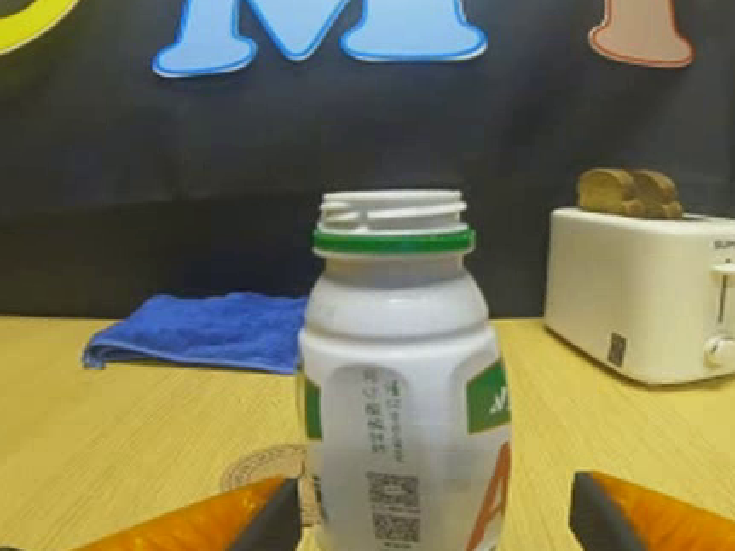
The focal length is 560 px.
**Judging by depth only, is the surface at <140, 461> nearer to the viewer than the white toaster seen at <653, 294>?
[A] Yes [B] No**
A

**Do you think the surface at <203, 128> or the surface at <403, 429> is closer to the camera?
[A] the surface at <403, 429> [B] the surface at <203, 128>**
A

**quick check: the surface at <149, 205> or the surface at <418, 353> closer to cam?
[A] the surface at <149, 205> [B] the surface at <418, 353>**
B

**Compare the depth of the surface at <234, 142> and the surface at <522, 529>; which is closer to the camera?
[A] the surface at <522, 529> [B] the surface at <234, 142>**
A

